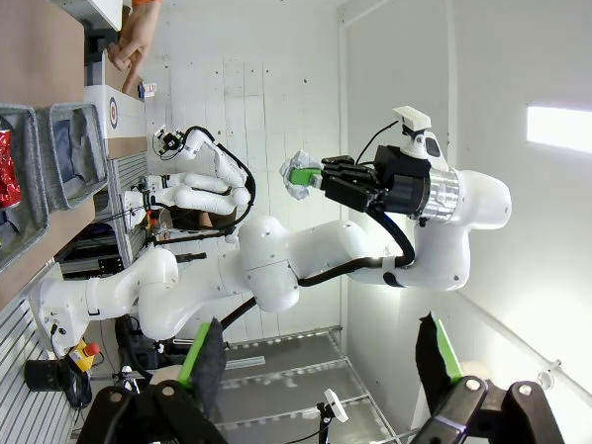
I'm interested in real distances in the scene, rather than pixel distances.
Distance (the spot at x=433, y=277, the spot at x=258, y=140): 3.18 m
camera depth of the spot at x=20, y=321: 0.65 m
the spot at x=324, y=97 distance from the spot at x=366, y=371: 3.09 m
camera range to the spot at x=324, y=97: 3.63 m
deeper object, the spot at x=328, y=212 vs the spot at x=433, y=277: The spot at x=328, y=212
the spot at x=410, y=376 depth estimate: 2.98 m
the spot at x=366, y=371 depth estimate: 3.84 m
